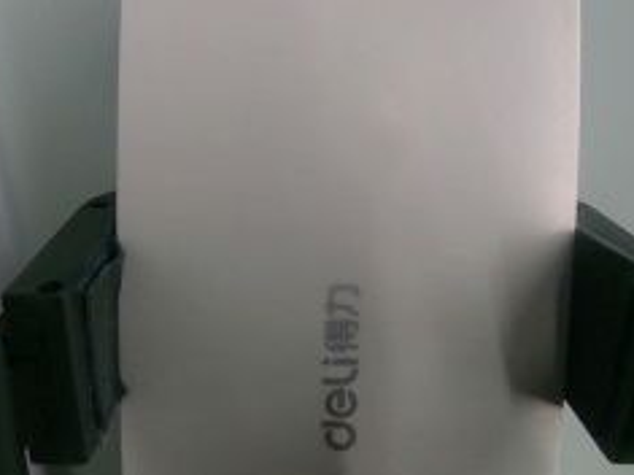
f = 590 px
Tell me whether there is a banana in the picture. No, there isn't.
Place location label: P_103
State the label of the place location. The place location label is P_103.
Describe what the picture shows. A close-up shows a pale, smooth object with dark "deli得力" lettering between two black gripper jaws, against a plain grayish background.
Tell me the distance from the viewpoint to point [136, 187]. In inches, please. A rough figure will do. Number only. 3
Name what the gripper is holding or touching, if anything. A pale, flat-faced object marked "deli"
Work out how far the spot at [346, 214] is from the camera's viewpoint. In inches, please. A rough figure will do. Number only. 3
